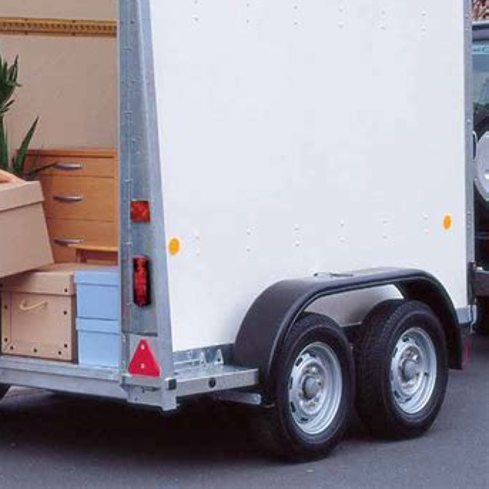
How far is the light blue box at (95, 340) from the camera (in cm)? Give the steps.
Opposite edges: (98, 319), (98, 366)
Real size ≈ 21.5 cm
Apparent size = 366 − 319 = 47 px
Focal length ≈ 1700 px
Distance = focal length × real size / apparent size = 1700 × 21.5 / 47 = 777.7 cm
